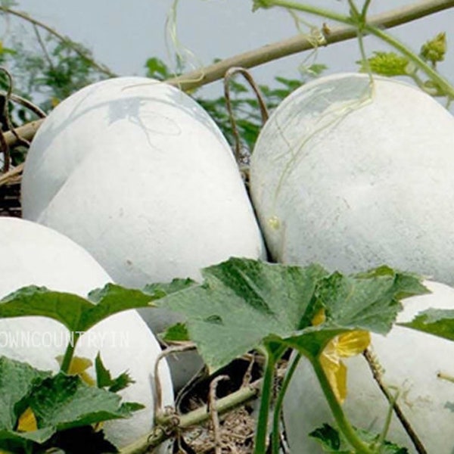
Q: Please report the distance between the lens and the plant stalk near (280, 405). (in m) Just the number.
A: 1.801
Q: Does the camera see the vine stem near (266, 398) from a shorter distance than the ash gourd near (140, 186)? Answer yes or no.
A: yes
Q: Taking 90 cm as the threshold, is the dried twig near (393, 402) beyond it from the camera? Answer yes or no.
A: yes
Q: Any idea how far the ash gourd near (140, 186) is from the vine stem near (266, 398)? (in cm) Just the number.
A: 73.9
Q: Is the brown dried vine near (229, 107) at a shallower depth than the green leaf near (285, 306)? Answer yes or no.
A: no
